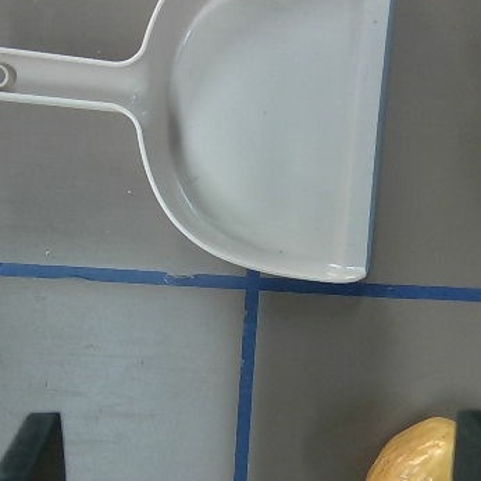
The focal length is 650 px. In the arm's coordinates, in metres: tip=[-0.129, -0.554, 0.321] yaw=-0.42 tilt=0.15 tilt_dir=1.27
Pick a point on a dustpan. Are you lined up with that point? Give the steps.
Dustpan: at (277, 124)
Going straight down, the gripper lands at: (246, 300)
Offset right in the image: about 0.023 m
Offset up in the image: about 0.127 m
Image right, in the arm's axes = (cos(yaw), sin(yaw)) = (cos(-0.42), sin(-0.42)) = (0.913, -0.408)
Image up, in the arm's axes = (-sin(yaw), cos(yaw)) = (0.408, 0.913)
Move = offset right * image right + offset up * image up = 0.023 * (0.913, -0.408) + 0.127 * (0.408, 0.913) = (0.073, 0.107) m
New position = tip + move = (-0.129, -0.554) + (0.073, 0.107) = (-0.056, -0.447) m
Length of the move = sqrt(0.073^2 + 0.107^2) = 0.130 m
Lined up (within 0.02 m)? 0.130 >= 0.02, so no
